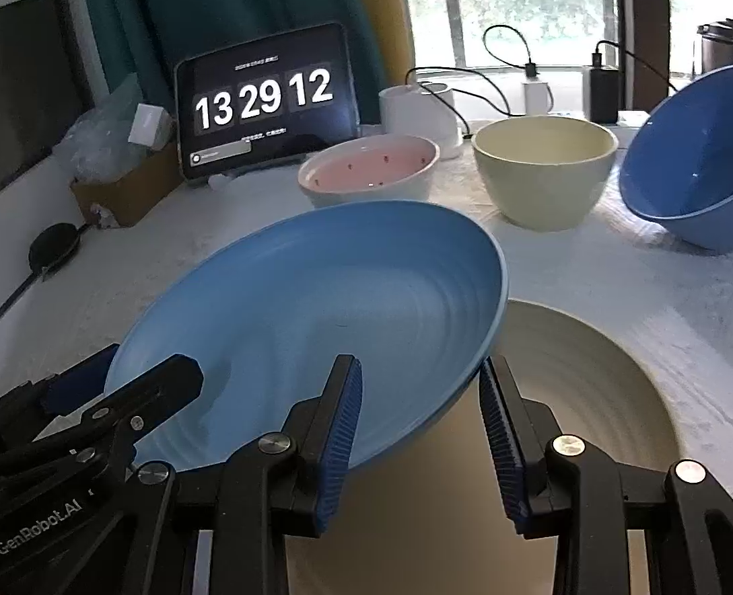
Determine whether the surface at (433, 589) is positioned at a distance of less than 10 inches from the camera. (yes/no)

yes

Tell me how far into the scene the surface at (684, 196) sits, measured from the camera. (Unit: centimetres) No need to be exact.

Close to 26 centimetres.

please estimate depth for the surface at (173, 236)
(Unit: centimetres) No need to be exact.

Depth: 42 centimetres.

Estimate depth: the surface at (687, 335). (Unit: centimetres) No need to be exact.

19 centimetres.

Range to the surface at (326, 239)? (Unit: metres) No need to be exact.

Close to 0.23 metres.

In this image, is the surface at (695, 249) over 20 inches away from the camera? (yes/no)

no

